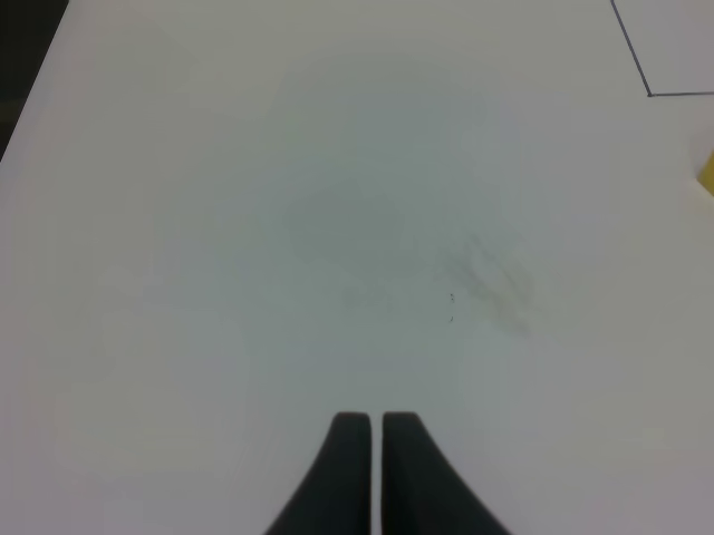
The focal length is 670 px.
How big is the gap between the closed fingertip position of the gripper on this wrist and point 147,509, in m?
0.26

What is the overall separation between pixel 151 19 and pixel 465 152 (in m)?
0.29

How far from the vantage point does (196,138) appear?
48.7 cm

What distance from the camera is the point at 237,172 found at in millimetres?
469

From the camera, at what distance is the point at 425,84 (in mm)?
518

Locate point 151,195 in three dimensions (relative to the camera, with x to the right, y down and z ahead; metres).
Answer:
(-0.143, -0.051, 0.457)

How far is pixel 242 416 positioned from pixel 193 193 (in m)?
0.17

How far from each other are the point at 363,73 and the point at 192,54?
0.449 ft

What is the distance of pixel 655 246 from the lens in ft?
1.42

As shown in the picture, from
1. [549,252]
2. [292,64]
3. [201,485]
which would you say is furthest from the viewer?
[292,64]

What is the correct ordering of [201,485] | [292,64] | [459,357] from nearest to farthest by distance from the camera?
1. [201,485]
2. [459,357]
3. [292,64]

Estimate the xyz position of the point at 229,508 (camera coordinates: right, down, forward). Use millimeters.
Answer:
(-67, 119, 342)

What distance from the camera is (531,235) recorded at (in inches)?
17.27

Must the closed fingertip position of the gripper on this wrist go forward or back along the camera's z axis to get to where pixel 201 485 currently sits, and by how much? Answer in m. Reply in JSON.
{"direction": "forward", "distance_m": 0.225}

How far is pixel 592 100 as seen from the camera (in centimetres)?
50.6

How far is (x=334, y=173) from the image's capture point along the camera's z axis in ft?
1.54

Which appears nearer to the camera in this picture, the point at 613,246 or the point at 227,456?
the point at 227,456

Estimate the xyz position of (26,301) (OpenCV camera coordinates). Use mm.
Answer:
(-202, 18, 410)

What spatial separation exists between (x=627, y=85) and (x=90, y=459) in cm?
44.5

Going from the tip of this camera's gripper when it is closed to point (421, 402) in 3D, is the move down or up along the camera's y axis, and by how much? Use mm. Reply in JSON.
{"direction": "down", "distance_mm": 43}

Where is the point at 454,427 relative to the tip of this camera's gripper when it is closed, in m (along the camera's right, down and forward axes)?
(0.046, 0.054, 0.243)

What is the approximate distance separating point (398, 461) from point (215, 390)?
0.30 metres

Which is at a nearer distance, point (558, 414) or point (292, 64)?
point (558, 414)

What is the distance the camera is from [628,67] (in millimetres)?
525

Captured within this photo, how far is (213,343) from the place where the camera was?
39.4 centimetres

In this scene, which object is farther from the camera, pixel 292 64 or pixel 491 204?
pixel 292 64

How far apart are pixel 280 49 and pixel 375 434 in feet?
1.60
